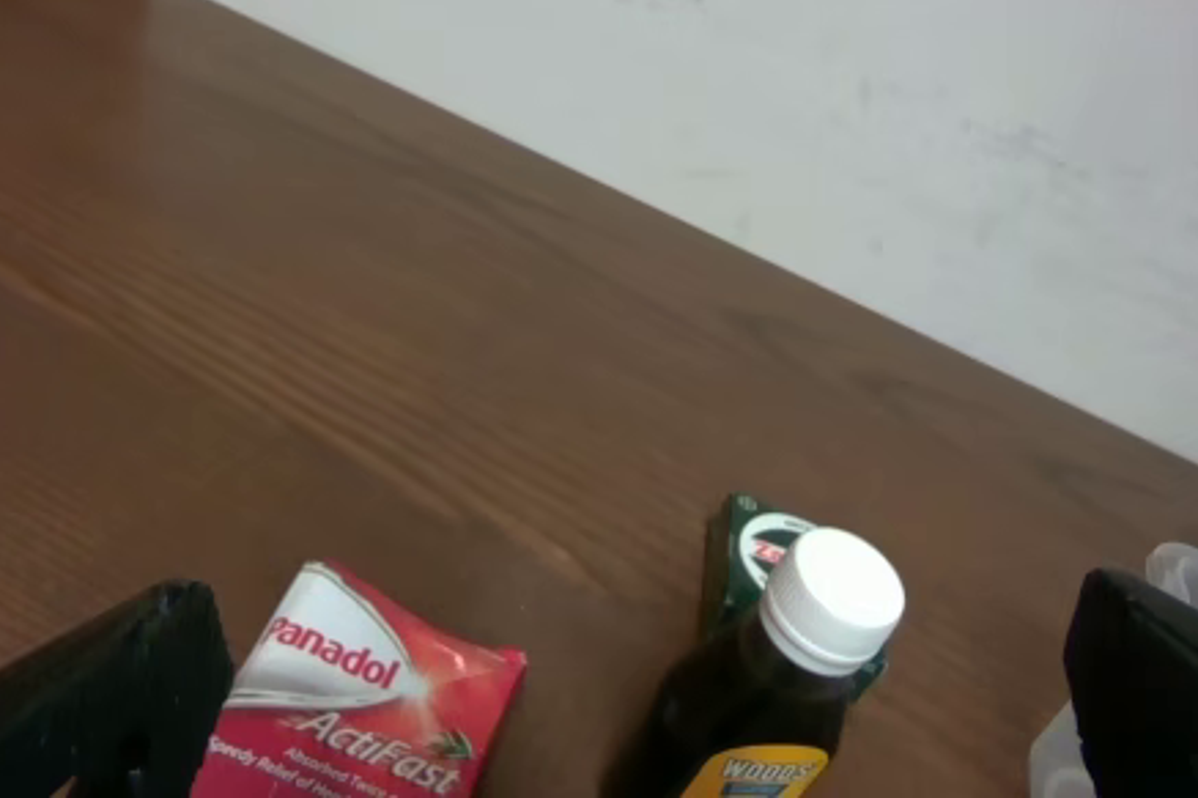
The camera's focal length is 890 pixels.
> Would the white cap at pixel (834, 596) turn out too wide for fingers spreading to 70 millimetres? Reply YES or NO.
NO
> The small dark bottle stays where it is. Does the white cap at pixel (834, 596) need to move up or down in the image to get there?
down
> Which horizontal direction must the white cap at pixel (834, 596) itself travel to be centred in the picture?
left
